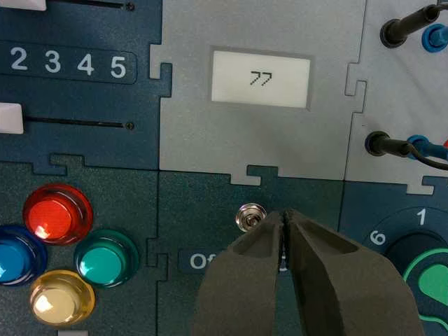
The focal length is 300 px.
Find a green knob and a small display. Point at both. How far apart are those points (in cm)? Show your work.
Green knob: pixel (439, 281), depth: about 15.5 cm
Small display: pixel (260, 78), depth: about 15.1 cm
Offset in the image plane: about 14.1 cm
Depth offset = 15.5 - 15.1 = 0.4 cm
Total distance = sqrt(offset in the image plane^2 + depth offset^2) = sqrt(14.1^2 + 0.4^2) = 14.1 cm
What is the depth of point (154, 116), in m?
0.149
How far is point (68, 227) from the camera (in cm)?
14.7
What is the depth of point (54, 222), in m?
0.145
